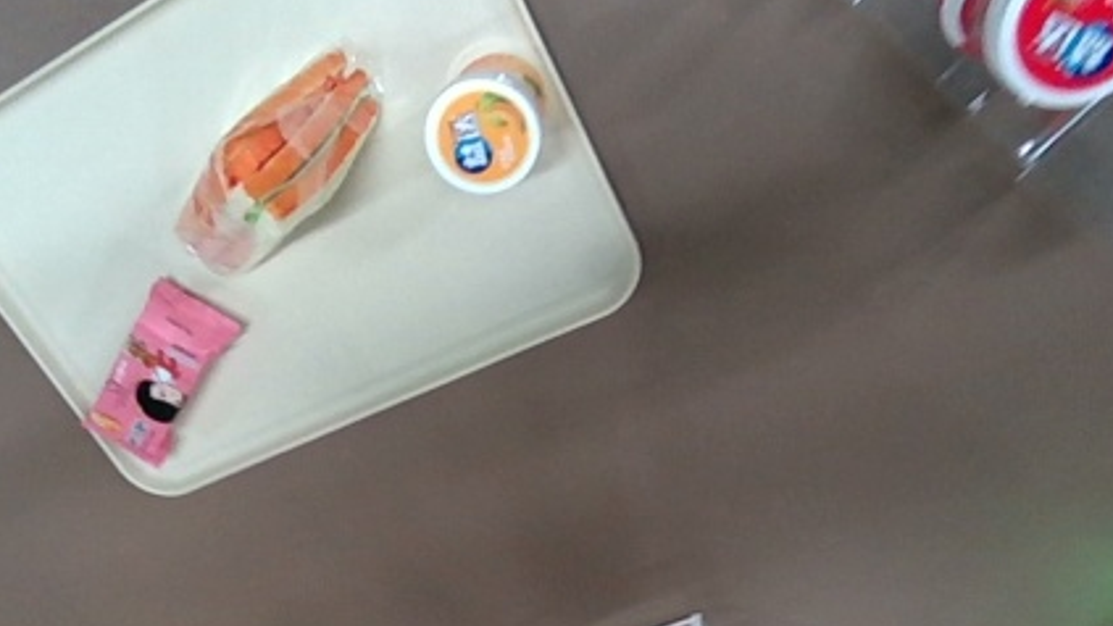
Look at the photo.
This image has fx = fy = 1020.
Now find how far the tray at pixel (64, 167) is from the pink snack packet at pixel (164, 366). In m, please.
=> Estimated: 0.130m.
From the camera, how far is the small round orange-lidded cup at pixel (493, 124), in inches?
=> Approximately 18.6in.
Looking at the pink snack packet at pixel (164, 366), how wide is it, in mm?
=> The pink snack packet at pixel (164, 366): about 49mm.
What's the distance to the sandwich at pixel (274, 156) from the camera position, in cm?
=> Roughly 48.1cm from the viewpoint.
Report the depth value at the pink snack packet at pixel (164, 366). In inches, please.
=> Looks like 24.2in.
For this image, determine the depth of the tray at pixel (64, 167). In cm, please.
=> That's 59.5cm.
